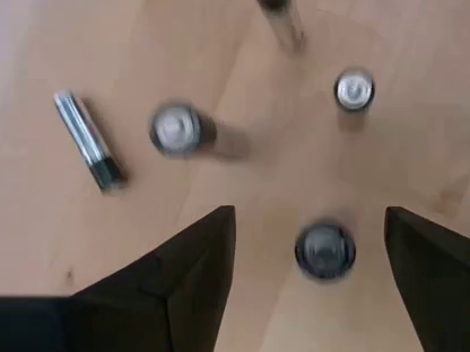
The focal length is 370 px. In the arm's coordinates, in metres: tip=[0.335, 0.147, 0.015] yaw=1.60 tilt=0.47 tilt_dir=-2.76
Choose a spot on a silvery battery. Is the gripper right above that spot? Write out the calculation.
Silvery battery: pixel (355, 82)
Spot straight below the gripper: (318, 223)
Error right in the picture ≈ 0.012 m
Error up in the picture ≈ 0.036 m
Picture right, in the arm's axes = (cos(yaw), sin(yaw)) = (cos(1.60), sin(1.60)) = (-0.029, 1.000)
Picture up, in the arm's axes = (-sin(yaw), cos(yaw)) = (-1.000, -0.029)
Move = error right · picture right + error up · picture up = 0.012 · (-0.029, 1.000) + 0.036 · (-1.000, -0.029) = (-0.036, 0.011) m
New position = tip + move = (0.335, 0.147) + (-0.036, 0.011) = (0.299, 0.158) m
Length of the move = √((-0.036)² + 0.011²) = 0.038 m
Lined up (within 0.02 m)? 0.038 ≥ 0.02, so no
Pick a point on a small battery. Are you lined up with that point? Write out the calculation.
Small battery: pixel (89, 140)
Spot straight below the gripper: (318, 223)
Error right in the picture ≈ -0.088 m
Error up in the picture ≈ 0.030 m
Picture right, in the arm's axes = (cos(yaw), sin(yaw)) = (cos(1.60), sin(1.60)) = (-0.029, 1.000)
Picture up, in the arm's axes = (-sin(yaw), cos(yaw)) = (-1.000, -0.029)
Move = error right · picture right + error up · picture up = -0.088 · (-0.029, 1.000) + 0.030 · (-1.000, -0.029) = (-0.027, -0.089) m
New position = tip + move = (0.335, 0.147) + (-0.027, -0.089) = (0.308, 0.058) m
Length of the move = √((-0.027)² + (-0.089)²) = 0.093 m
Lined up (within 0.02 m)? 0.093 ≥ 0.02, so no
